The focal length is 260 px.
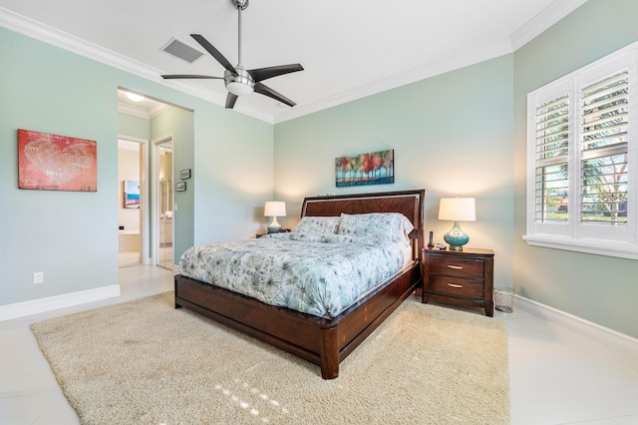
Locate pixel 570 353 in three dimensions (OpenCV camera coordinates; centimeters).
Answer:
(188, 105, 194)

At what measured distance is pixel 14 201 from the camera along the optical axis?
262cm

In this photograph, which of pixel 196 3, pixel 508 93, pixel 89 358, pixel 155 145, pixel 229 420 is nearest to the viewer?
pixel 229 420

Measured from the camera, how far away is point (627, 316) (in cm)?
194

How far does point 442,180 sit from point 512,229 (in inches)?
37.9

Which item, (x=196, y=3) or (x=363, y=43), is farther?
(x=363, y=43)

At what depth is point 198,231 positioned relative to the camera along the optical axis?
4.14 m

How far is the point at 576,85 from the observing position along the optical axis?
2.29 metres

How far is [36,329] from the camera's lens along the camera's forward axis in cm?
230

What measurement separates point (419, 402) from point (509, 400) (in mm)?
519

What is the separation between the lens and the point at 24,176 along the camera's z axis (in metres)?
2.64

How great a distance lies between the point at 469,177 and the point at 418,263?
1233mm

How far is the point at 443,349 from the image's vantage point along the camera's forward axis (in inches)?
78.6

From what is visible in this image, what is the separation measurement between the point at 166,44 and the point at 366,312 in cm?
355

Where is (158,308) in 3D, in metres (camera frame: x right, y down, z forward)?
(-1.75, 1.05, 2.82)

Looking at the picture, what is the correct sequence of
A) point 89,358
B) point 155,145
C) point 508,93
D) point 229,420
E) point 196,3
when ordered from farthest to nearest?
point 155,145, point 508,93, point 196,3, point 89,358, point 229,420

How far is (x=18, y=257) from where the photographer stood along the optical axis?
2639mm

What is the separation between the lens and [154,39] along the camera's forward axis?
2.89 meters

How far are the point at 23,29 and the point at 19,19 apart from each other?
0.31 feet

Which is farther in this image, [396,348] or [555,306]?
[555,306]

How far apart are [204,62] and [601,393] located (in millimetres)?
4666

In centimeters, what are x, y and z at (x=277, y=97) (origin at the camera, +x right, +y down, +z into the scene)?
(-44, -123, 277)

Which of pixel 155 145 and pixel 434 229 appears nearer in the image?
pixel 434 229
